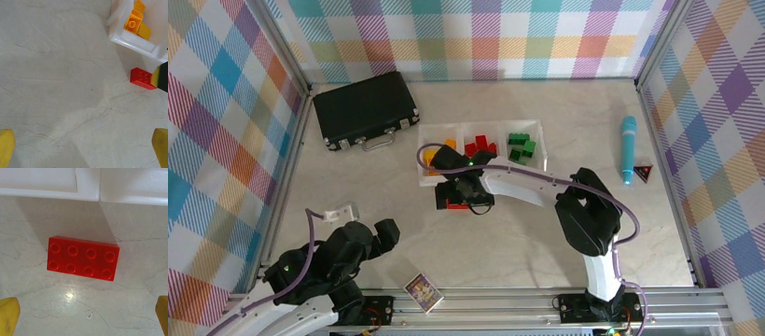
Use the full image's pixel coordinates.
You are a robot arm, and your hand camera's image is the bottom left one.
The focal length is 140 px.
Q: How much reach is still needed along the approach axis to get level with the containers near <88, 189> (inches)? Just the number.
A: 1.2
